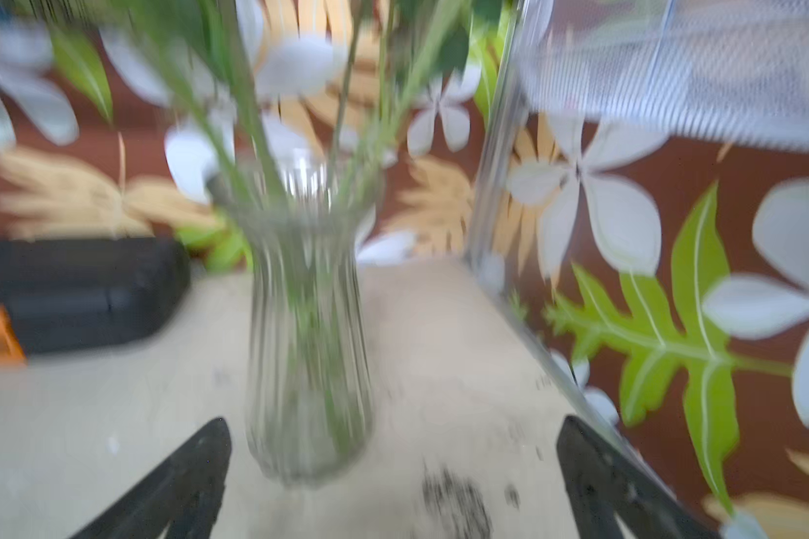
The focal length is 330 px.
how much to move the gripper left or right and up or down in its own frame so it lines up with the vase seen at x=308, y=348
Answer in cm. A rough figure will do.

6 left / 6 down

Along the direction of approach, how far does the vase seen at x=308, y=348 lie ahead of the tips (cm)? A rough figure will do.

10

